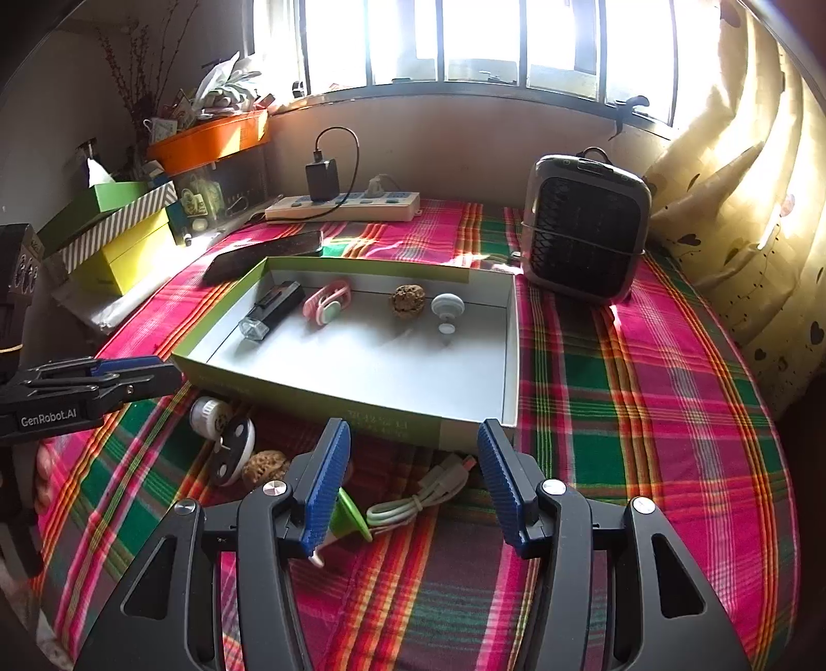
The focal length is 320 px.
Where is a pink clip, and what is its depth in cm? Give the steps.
Position in the image: (328, 301)
Opposite edges: (307, 319), (349, 287)
Size in pixels = sqrt((349 - 307)**2 + (319 - 287)**2) = 53 px
Actual size ~ 4.6 cm
Depth = focal length * actual size / size in pixels = 320 * 4.6 / 53 = 27.8 cm
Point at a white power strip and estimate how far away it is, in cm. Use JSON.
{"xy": [397, 206], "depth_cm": 41.9}
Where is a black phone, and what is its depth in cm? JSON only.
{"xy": [233, 264], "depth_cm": 34.3}
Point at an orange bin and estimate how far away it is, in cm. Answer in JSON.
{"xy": [196, 147], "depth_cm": 38.7}
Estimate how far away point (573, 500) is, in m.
0.07
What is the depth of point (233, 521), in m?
0.07
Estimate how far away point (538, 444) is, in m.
0.17
